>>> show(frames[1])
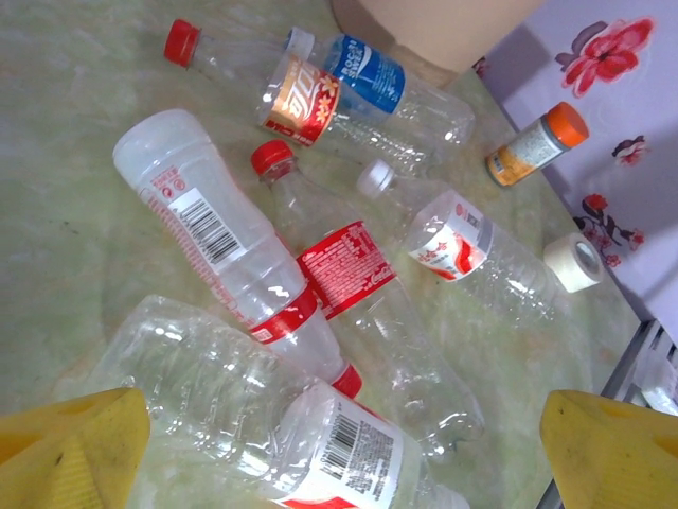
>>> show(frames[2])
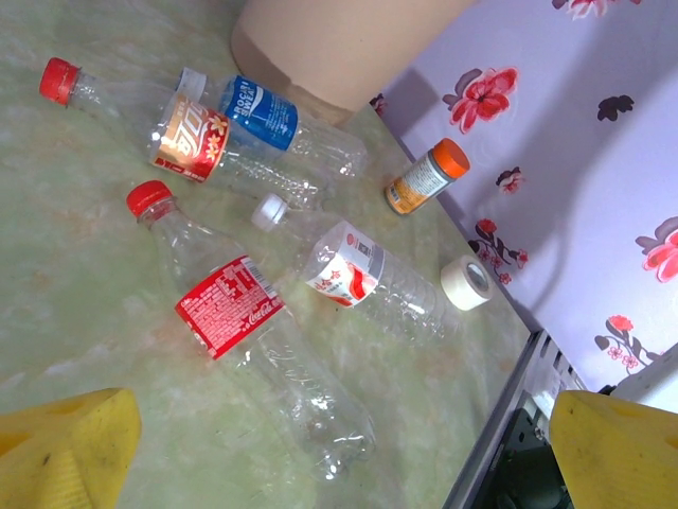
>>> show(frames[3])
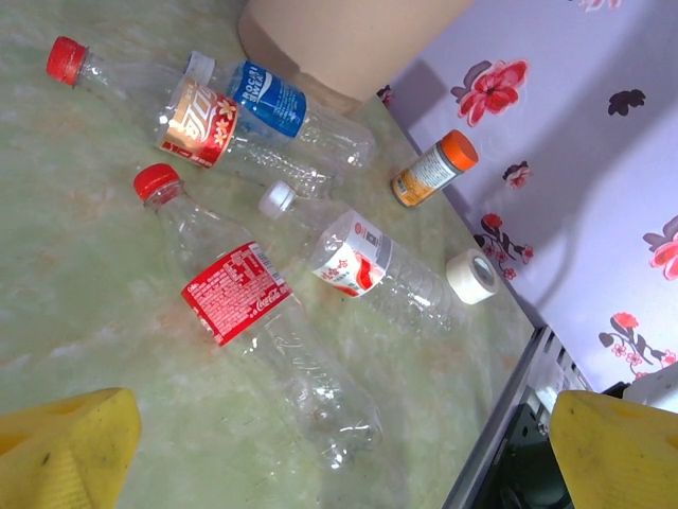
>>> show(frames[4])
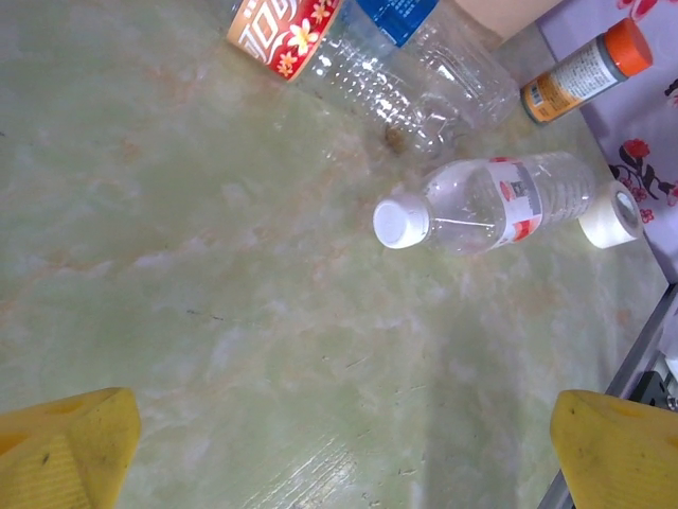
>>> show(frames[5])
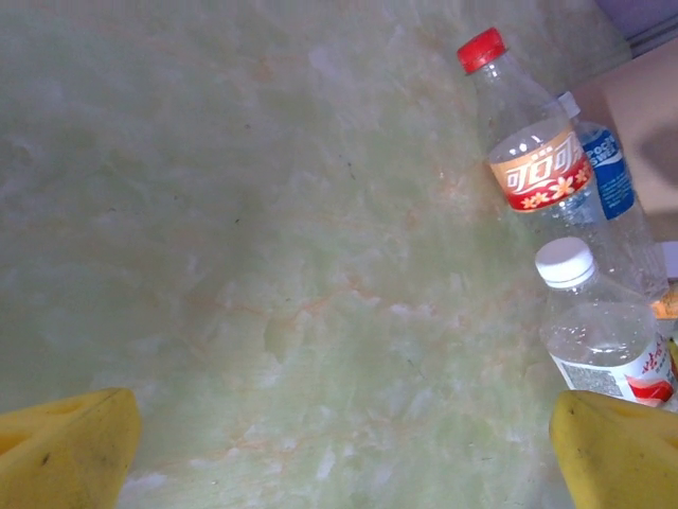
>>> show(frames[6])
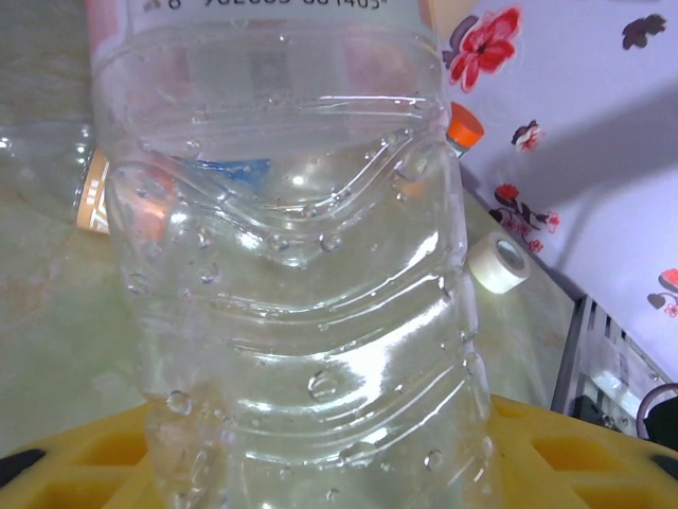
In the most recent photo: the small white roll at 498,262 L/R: right
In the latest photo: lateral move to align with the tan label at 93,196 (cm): 14 left
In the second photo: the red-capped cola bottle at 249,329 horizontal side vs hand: left
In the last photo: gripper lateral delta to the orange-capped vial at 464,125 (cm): 12 right
